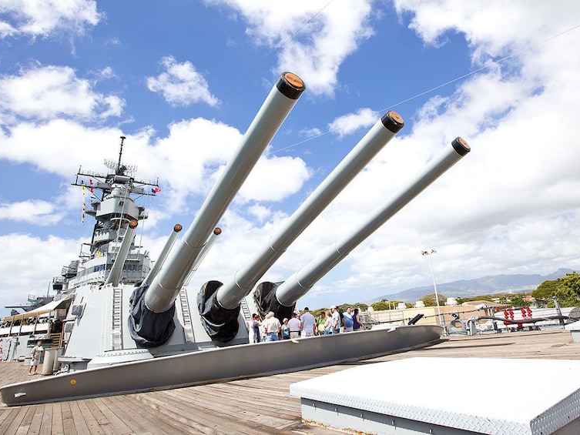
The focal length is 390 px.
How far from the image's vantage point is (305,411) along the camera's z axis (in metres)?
2.65

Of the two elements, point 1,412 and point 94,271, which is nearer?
point 1,412

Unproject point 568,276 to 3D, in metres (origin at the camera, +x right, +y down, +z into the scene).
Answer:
(32.28, 6.79, 41.67)

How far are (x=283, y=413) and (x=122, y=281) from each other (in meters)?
17.7

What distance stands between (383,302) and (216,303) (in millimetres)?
46524

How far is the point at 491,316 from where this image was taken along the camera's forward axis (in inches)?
418

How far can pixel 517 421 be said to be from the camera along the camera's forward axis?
4.59 feet

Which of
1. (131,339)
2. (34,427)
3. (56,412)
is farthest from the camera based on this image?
(131,339)

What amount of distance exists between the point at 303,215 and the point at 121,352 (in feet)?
13.5

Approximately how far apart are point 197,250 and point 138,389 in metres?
2.09

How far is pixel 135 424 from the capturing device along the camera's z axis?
3.46 metres

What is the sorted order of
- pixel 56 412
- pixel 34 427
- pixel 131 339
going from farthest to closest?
pixel 131 339, pixel 56 412, pixel 34 427

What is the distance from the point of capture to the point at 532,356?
4.48m

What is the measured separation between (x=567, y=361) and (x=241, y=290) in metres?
6.01

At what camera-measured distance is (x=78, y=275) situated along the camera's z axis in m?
23.1

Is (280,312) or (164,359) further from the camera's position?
(280,312)

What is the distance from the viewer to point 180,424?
320cm

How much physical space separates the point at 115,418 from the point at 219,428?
1575mm

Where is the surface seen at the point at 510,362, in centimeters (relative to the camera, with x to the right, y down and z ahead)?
(156, 102, 258)

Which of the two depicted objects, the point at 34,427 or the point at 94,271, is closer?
the point at 34,427

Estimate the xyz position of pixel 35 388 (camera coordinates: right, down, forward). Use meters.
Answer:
(-3.28, 2.22, 5.35)

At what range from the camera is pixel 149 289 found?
25.2ft

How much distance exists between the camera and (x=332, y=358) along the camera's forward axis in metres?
6.52
